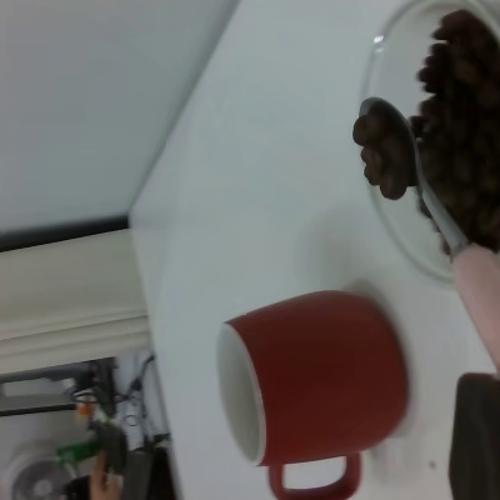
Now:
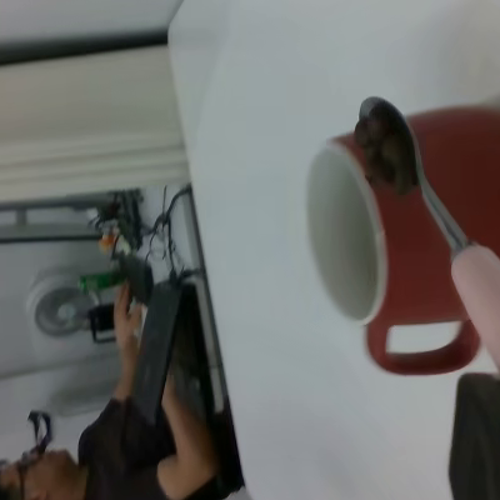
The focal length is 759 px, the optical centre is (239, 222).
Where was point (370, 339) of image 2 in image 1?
[271, 478]
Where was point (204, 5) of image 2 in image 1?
[157, 200]
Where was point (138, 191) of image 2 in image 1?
[111, 359]
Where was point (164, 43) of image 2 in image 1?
[127, 227]
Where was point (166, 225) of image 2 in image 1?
[139, 391]
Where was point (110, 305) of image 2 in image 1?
[86, 477]
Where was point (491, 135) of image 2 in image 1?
[339, 315]
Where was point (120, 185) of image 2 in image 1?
[92, 355]
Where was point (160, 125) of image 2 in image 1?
[125, 300]
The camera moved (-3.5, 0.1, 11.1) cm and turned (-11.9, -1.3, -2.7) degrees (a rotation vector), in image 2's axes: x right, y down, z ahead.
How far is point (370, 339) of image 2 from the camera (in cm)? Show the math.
Match in image 1: (271, 478)
Lens distortion: small
With the camera's turn undone = (271, 478) rotated by (11.9, 1.3, 2.7) degrees = (279, 313)
Parallax in x = 279 - 370 = -91 px
Pixels from centre = 279 - 239 = 40 px
Depth = (focal length * move right - pixels from centre * move ahead) / parallax = (759 * (-3.5) - 40 * 11.1) / (-91) = (-2656.5 - 444) / (-91) = -3100.5 / (-91) = 34.1 cm
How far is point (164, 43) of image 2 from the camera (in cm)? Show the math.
Match in image 1: (127, 227)
Lens distortion: small
With the camera's turn undone = (127, 227) rotated by (11.9, 1.3, 2.7) degrees = (146, 63)
Parallax in y = 63 - 43 = 20 px
Pixels from centre = 63 - 222 = -159 px
Depth = (focal length * move down - pixels from centre * move ahead) / parallax = (759 * 0.1 - (-159) * 11.1) / 20 = (75.9 - (-1764.9)) / 20 = 1840.8 / 20 = 92.0 cm
